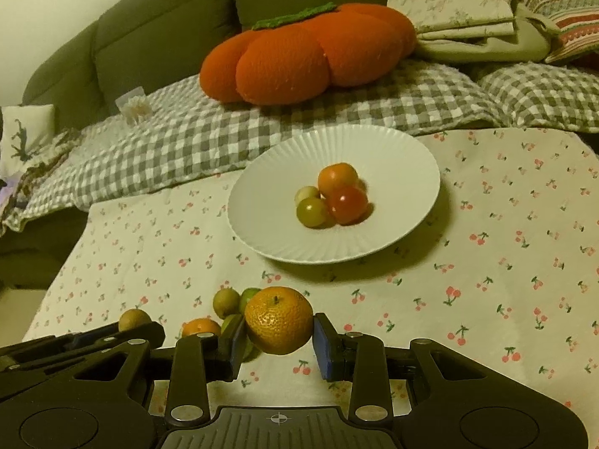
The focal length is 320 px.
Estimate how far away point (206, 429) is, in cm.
5.2
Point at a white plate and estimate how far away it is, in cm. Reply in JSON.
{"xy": [397, 168], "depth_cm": 30.0}
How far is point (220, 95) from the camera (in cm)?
42.6
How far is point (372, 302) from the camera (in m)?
0.23
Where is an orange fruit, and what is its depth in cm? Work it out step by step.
Pixel: (278, 314)
Edges: (277, 286), (279, 354)
Size in the image = √((279 - 277)² + (354 - 286)²) = 68 px
True size ≈ 2.9 cm
Distance = focal length × true size / size in the image = 320 × 2.9 / 68 = 13.6 cm
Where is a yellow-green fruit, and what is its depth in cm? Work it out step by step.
Pixel: (226, 299)
Edges: (213, 308), (239, 295)
Size in the image = √((239 - 213)² + (308 - 295)²) = 29 px
True size ≈ 2.5 cm
Distance = focal length × true size / size in the image = 320 × 2.5 / 29 = 27.6 cm
